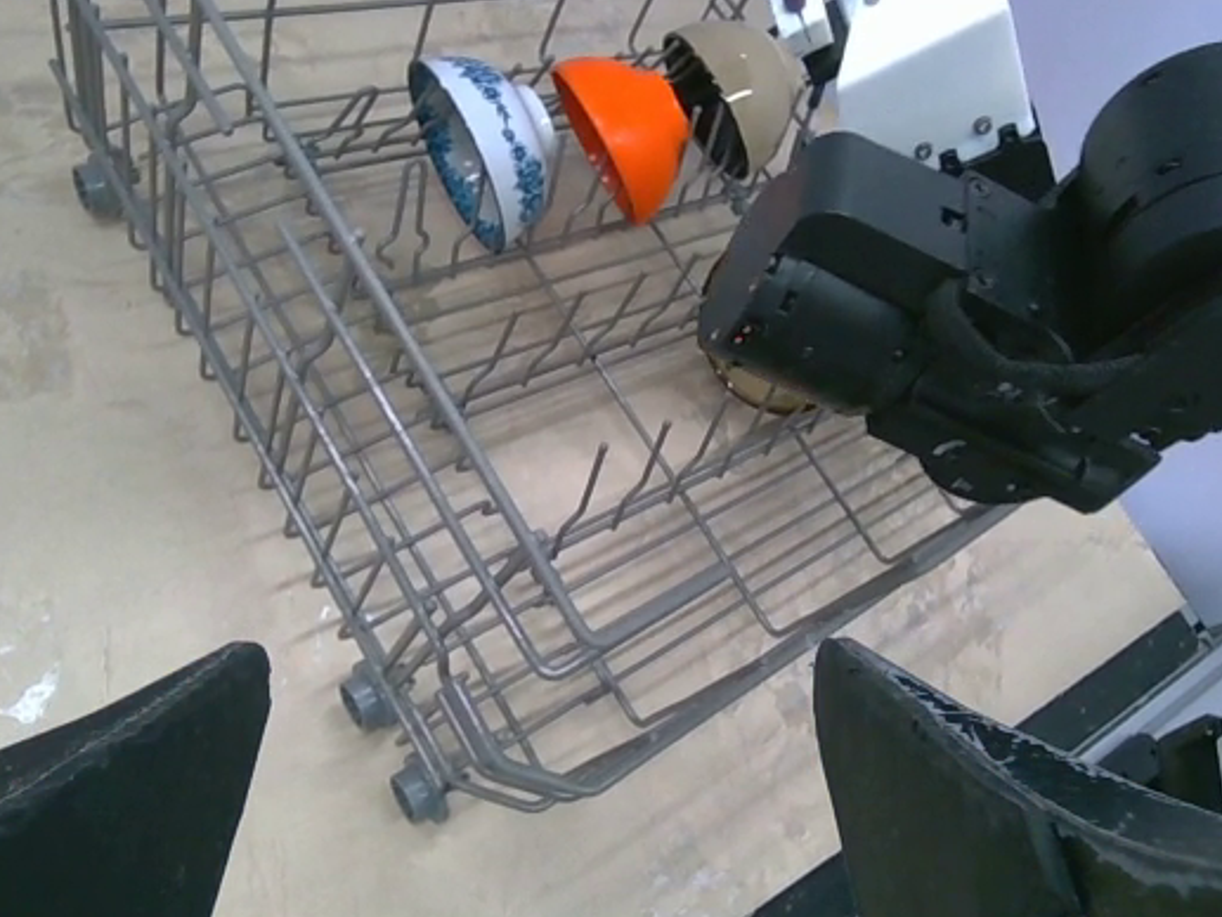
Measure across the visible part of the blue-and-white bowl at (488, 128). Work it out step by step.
Real size ≈ 10.1 cm
Opposite edges: (453, 56), (531, 228)
Size in the image = √((531 − 453)² + (228 − 56)²) = 189 px
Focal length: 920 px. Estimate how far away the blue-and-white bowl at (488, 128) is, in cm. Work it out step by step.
Depth = focal length × real size ÷ size in the image = 920 × 10.1 ÷ 189 = 49.2 cm
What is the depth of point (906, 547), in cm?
65.8
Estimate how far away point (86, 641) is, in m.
0.434
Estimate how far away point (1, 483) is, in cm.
45.0
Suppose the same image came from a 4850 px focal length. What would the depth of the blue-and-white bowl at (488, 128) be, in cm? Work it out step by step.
Depth = focal length × real size ÷ size in the image = 4850 × 10.1 ÷ 189 = 259.2 cm
